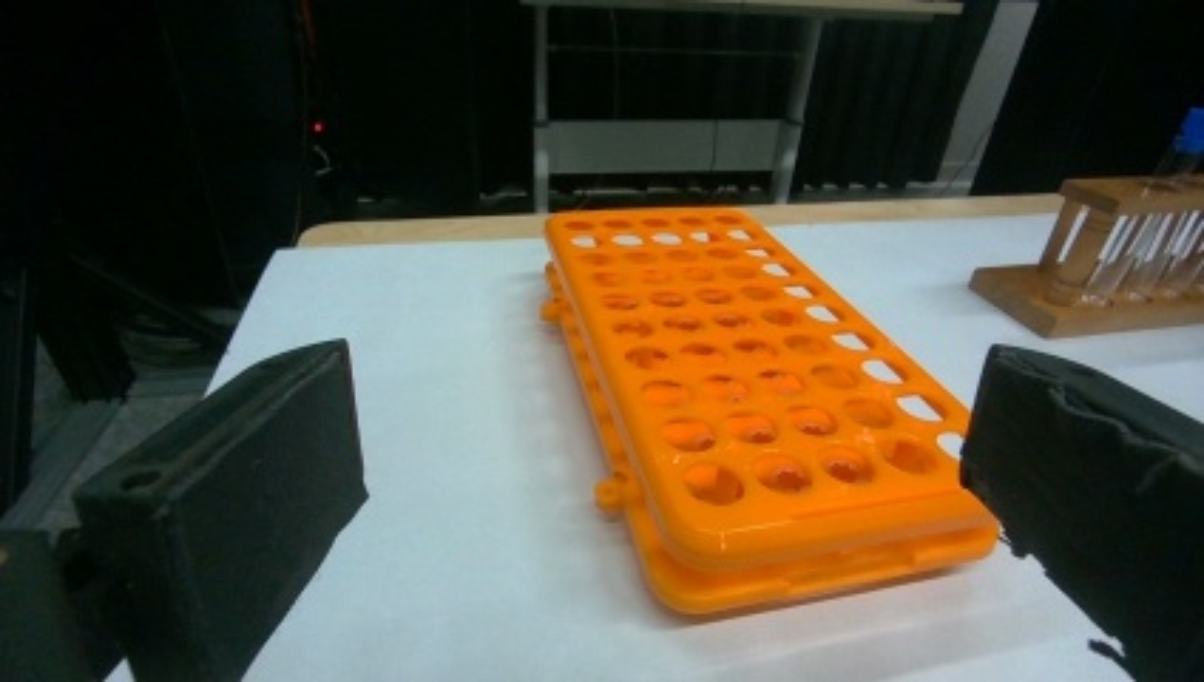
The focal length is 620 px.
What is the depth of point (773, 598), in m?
0.189
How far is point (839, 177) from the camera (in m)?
2.493
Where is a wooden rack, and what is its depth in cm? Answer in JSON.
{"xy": [1103, 268], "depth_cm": 36.6}
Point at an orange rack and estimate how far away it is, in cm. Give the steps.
Pixel: (739, 385)
Opposite edges: (596, 431), (901, 352)
Span in the image = sqrt((901 - 596)^2 + (431 - 352)^2) = 315 px
Real span ≈ 12.8 cm
Depth = focal length * real span / span in the image = 620 * 12.8 / 315 = 25.2 cm
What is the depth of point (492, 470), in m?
0.252
